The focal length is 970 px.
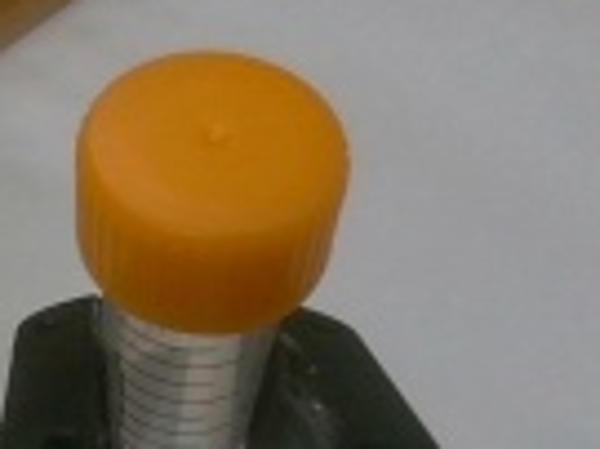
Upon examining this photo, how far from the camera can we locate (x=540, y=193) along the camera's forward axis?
34.7 cm

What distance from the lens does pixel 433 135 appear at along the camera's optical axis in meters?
0.36

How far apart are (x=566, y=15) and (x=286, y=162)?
0.39 meters

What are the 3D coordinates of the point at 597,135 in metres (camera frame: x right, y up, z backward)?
(0.100, 0.029, -0.374)

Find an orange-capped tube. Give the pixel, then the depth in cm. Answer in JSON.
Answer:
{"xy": [202, 300], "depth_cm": 6.1}

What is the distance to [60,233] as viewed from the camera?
0.30 metres

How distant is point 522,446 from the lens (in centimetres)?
27.3

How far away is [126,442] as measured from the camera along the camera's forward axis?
87mm

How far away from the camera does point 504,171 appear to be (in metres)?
0.35

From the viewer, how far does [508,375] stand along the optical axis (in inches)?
11.41

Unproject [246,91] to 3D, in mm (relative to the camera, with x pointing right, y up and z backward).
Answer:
(-4, 8, -62)

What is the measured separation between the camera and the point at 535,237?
332 millimetres

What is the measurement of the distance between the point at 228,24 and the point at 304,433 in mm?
322

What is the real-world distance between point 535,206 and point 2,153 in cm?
17.7
